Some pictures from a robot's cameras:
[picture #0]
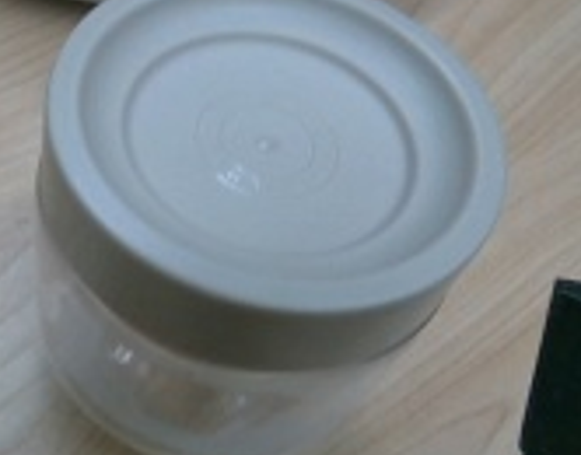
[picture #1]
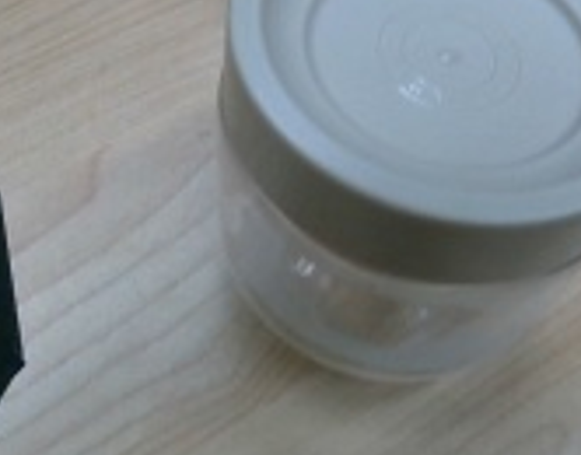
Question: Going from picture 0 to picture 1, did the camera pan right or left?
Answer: left

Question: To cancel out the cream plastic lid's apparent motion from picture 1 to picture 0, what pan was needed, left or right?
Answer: left

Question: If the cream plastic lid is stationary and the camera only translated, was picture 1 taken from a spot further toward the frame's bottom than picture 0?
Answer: yes

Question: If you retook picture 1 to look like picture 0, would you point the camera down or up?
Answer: up

